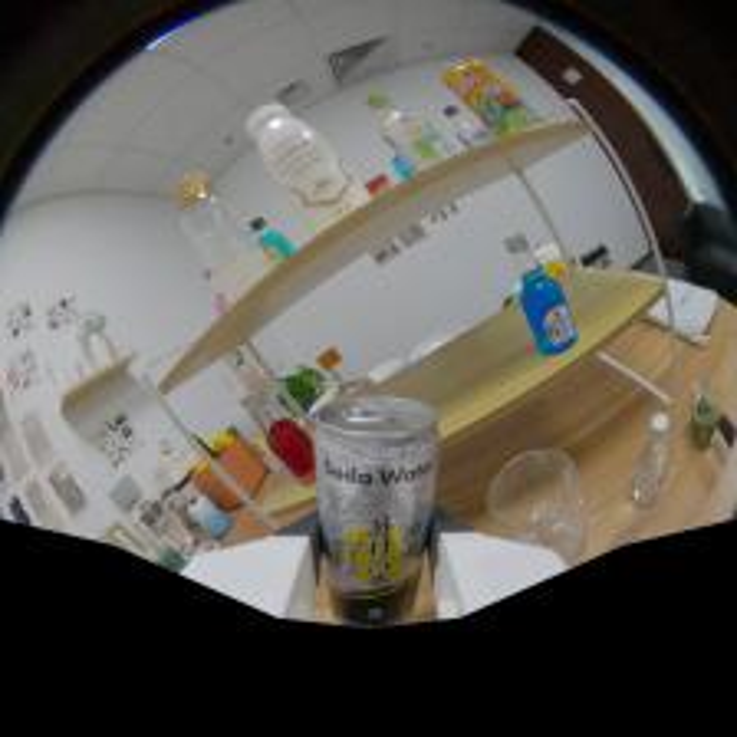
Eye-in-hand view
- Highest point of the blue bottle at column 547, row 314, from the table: 0.250 m.
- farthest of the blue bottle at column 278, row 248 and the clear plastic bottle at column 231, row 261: The blue bottle.
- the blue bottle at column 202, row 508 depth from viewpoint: 0.571 m.
